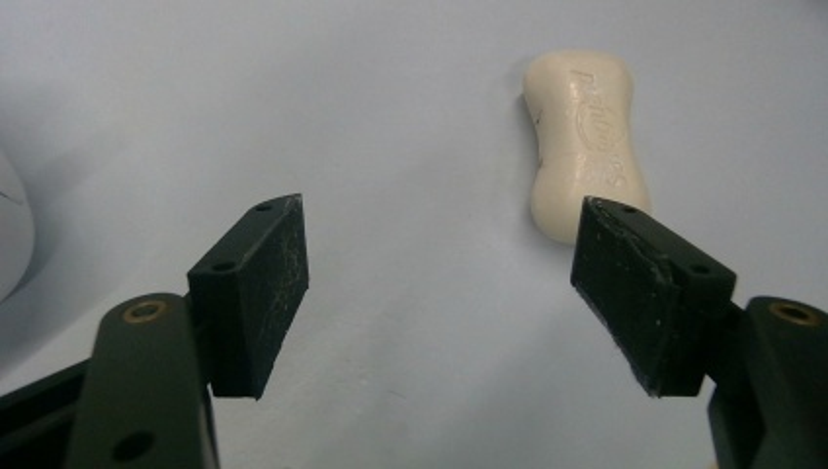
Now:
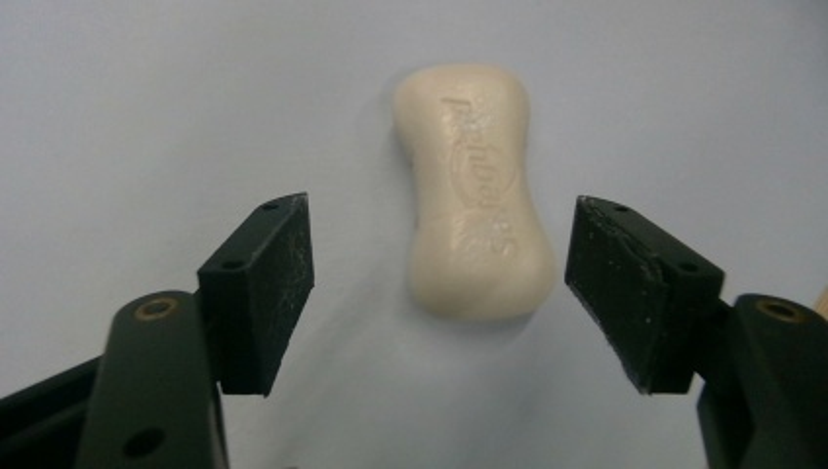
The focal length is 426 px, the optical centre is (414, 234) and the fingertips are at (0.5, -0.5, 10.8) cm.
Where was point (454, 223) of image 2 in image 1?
[578, 159]
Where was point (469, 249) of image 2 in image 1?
[590, 178]
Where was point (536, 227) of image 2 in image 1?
[638, 173]
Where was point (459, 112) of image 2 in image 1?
[584, 81]
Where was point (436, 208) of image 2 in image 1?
[562, 148]
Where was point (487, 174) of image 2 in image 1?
[604, 127]
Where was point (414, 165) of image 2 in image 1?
[542, 119]
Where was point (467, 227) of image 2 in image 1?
[588, 163]
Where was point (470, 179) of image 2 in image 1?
[591, 129]
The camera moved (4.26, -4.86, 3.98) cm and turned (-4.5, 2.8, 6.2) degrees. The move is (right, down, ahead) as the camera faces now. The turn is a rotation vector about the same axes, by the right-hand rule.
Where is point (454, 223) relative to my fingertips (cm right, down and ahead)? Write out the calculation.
In image 1: (578, 159)
Lens distortion: small
With the camera's turn undone = (578, 159) rotated by (4.5, -2.8, -6.2) degrees = (547, 109)
Shift in y = 109 − 223 = -114 px
Pixels from centre = 109 − 234 = -125 px
Depth = (focal length × move down − pixels from centre × move ahead) / shift = (426 × (-4.86) − (-125) × 3.98) / (-114) = (-2070.36 − (-497.5)) / (-114) = -1572.86 / (-114) = 13.8 cm
Right of the camera = (x − centre x) × depth / focal length = (454 − 414) × 13.8 / 426 = 1.3 cm
Down from the camera = (y − centre y) × depth / focal length = (223 − 234) × 13.8 / 426 = -0.4 cm
From the fingertips = (right, down, depth) − fingertips = (1.3, -0.4, 13.8) − (0.5, -0.5, 10.8) = (0.8, 0.1, 3.0) cm
Between the fingers? no
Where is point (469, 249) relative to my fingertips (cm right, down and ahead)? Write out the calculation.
In image 1: (590, 178)
Lens distortion: small
With the camera's turn undone = (590, 178) rotated by (4.5, -2.8, -6.2) degrees = (560, 127)
Shift in y = 127 − 249 = -122 px
Pixels from centre = 127 − 234 = -107 px
Depth = (focal length × move down − pixels from centre × move ahead) / shift = (426 × (-4.86) − (-107) × 3.98) / (-122) = (-2070.36 − (-425.86)) / (-122) = -1644.5 / (-122) = 13.5 cm
Right of the camera = (x − centre x) × depth / focal length = (469 − 414) × 13.5 / 426 = 1.7 cm
Down from the camera = (y − centre y) × depth / focal length = (249 − 234) × 13.5 / 426 = 0.5 cm
From the fingertips = (right, down, depth) − fingertips = (1.7, 0.5, 13.5) − (0.5, -0.5, 10.8) = (1.2, 1.0, 2.7) cm
Between the fingers? no
